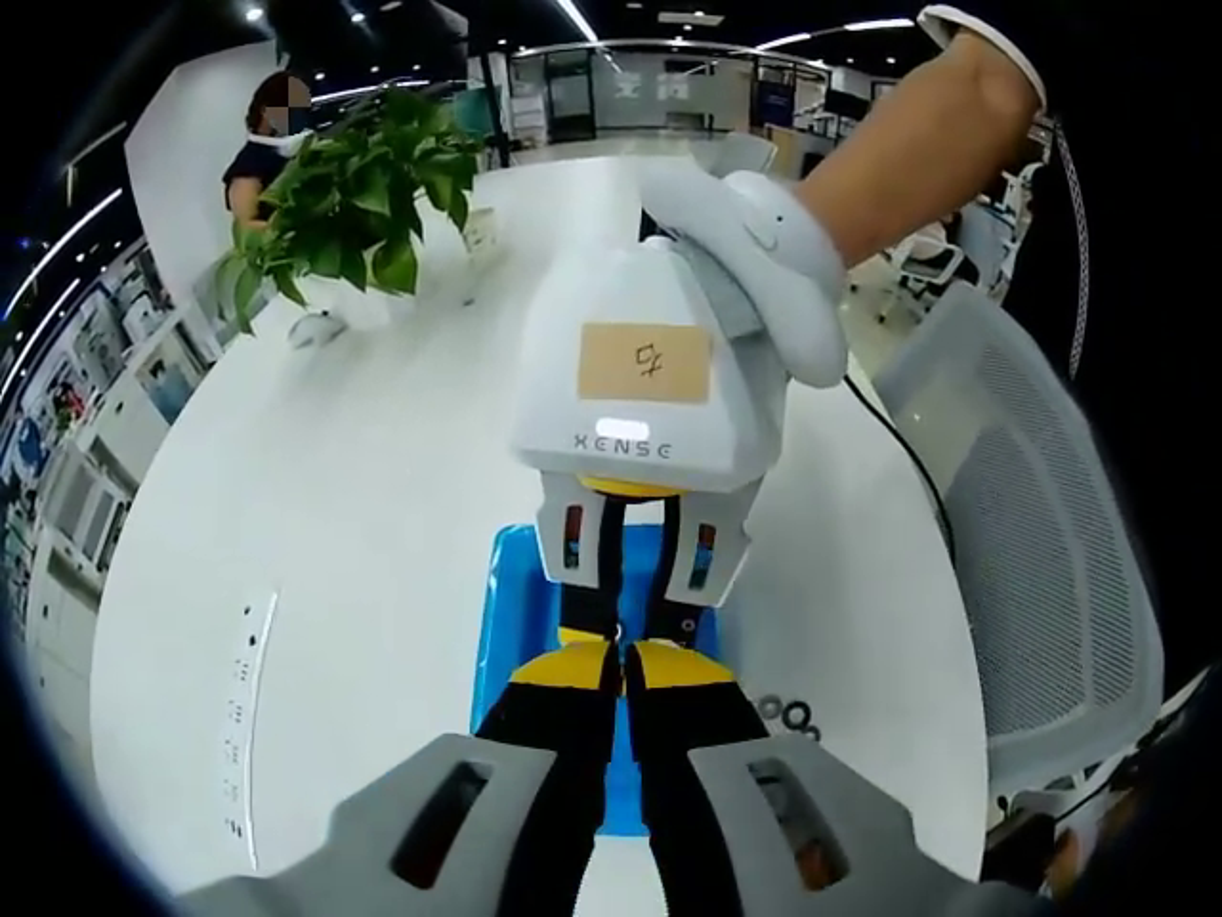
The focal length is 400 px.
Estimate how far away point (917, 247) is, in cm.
136.8
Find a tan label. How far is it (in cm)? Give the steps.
Position in the image: (631, 362)
Edge pixels: (581, 361), (709, 365)
Size in the image = √((709 - 581)² + (365 - 361)²) = 128 px
Actual size ≈ 2.6 cm
Depth = focal length · actual size / size in the image = 400 · 2.6 / 128 = 8.1 cm
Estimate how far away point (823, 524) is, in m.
0.276
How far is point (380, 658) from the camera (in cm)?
22.2
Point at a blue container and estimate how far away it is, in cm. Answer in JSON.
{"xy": [520, 600], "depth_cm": 23.5}
